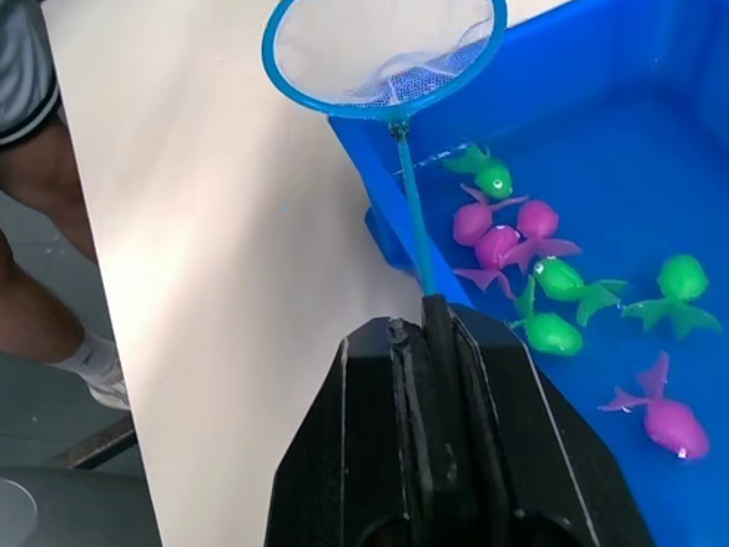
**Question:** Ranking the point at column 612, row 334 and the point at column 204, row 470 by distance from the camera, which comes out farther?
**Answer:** point at column 204, row 470

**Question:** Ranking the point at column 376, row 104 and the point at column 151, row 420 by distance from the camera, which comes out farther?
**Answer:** point at column 151, row 420

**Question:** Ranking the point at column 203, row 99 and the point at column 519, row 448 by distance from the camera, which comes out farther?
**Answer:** point at column 203, row 99

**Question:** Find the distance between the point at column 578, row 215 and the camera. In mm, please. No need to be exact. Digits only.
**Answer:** 268

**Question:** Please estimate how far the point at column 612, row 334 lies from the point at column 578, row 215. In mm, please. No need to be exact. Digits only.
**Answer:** 64

